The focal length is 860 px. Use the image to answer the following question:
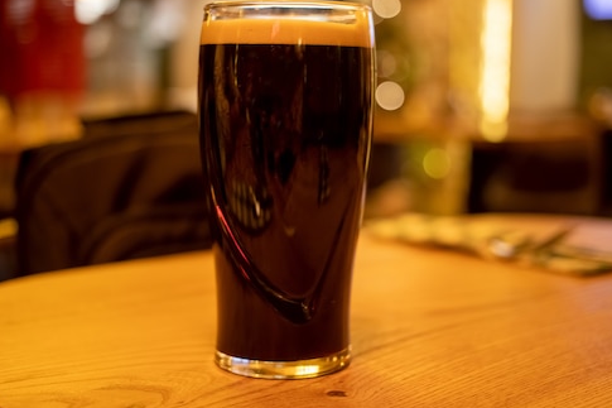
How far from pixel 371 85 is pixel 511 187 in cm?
264

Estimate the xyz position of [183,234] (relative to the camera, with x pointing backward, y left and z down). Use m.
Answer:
(-1.07, 0.15, 0.04)

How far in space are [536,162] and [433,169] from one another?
2.28m

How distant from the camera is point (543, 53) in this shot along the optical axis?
16.5 feet

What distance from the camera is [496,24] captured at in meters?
5.30

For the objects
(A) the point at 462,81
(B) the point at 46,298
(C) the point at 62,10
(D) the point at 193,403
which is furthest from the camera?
(A) the point at 462,81

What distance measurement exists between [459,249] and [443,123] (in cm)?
298

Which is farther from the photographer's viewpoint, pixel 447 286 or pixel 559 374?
pixel 447 286

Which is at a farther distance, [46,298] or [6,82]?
[6,82]

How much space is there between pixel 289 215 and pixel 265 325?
2.7 inches

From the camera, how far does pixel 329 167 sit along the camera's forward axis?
0.52m

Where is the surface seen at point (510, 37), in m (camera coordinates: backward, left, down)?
(-5.26, -1.25, -1.02)

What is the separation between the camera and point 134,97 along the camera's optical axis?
8.14 m

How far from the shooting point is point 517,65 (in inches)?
205

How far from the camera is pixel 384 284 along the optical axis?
2.57ft

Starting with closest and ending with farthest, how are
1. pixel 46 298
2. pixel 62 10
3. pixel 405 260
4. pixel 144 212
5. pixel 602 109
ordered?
pixel 46 298, pixel 405 260, pixel 144 212, pixel 602 109, pixel 62 10

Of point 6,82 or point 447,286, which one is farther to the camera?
point 6,82

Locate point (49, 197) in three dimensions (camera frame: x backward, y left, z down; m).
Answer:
(-1.03, 0.31, -0.01)

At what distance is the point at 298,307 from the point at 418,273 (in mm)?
319

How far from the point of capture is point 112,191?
1.11 m

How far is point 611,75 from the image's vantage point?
4648mm

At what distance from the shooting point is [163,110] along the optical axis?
1426 millimetres

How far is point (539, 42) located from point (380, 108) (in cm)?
100
